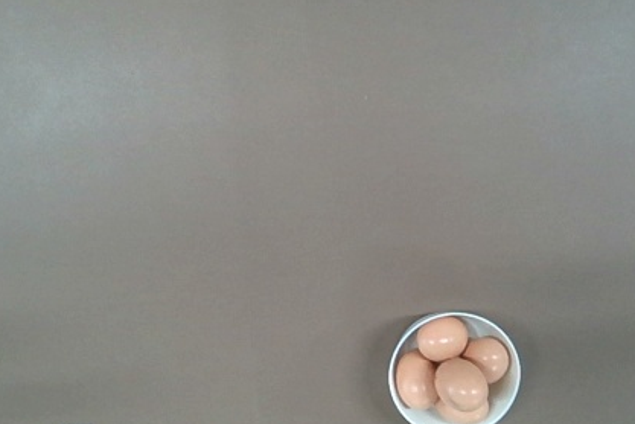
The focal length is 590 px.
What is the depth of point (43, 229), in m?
0.568
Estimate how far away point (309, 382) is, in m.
0.579
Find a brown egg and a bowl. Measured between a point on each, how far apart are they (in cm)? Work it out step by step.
Brown egg: pixel (414, 371), depth ≈ 53.2 cm
Bowl: pixel (424, 420), depth ≈ 53.6 cm
Gap in the image plane ≈ 4.7 cm
Depth gap = 53.6 - 53.2 = 0.4 cm
Distance = √(gap in the image plane² + depth gap²) = √(4.7² + 0.4²) = 4.7 cm
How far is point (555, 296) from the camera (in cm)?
56.1
